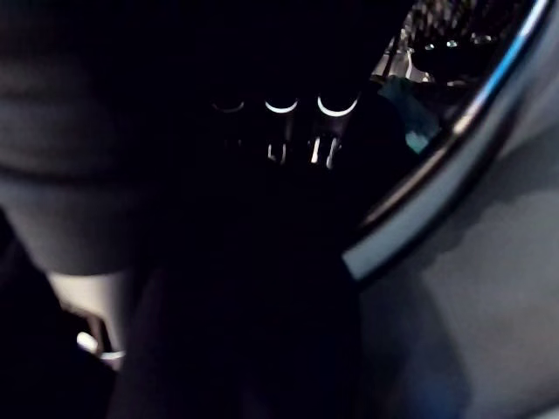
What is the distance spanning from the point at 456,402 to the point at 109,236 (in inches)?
3.89

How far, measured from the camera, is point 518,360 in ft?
0.210

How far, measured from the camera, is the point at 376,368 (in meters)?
0.083

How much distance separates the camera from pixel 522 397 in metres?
0.065

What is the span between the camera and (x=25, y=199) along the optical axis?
69mm

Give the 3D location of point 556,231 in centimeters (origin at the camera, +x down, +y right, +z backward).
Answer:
(0.2, 7.2, -6.9)

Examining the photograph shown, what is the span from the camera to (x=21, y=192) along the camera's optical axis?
0.225 feet

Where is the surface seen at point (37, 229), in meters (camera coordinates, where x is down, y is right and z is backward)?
(0.001, -0.065, -0.075)

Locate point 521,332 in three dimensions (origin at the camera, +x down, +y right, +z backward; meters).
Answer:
(0.026, 0.060, -0.065)

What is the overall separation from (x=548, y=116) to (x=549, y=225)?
27mm

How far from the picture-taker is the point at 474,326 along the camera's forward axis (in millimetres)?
73

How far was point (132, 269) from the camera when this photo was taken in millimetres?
79

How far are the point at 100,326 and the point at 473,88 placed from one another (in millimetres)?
125

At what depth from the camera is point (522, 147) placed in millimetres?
72

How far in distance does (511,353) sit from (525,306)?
12 millimetres

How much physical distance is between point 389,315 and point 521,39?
78 millimetres

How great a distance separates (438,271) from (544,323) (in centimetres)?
2.5

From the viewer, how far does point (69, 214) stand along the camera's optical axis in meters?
0.070
